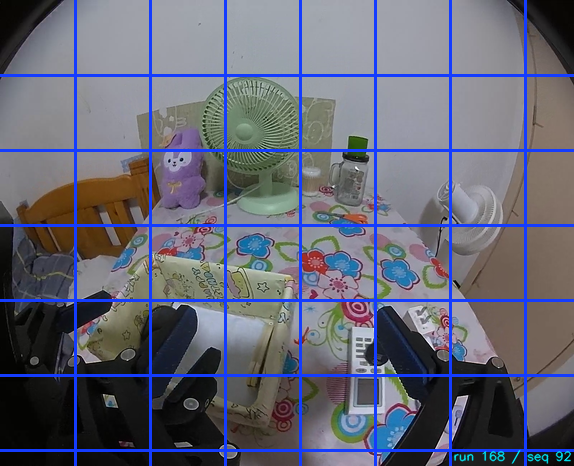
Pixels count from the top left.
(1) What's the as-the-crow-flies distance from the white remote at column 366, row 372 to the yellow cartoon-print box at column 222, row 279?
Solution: 0.204m
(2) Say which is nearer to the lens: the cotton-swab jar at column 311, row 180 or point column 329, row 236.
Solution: Point column 329, row 236
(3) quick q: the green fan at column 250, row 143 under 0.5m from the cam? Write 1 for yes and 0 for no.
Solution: 1
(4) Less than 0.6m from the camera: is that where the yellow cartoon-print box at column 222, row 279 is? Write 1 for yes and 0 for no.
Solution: 1
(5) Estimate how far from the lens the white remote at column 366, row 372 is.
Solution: 0.215m
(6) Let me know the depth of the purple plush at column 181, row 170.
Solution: 0.509m
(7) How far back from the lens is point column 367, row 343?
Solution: 0.247m
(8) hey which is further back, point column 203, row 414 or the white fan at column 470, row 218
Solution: The white fan at column 470, row 218
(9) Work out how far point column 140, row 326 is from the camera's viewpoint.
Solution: 0.225m
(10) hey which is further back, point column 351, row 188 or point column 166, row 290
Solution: Point column 351, row 188
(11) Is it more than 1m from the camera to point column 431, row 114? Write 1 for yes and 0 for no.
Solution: 0
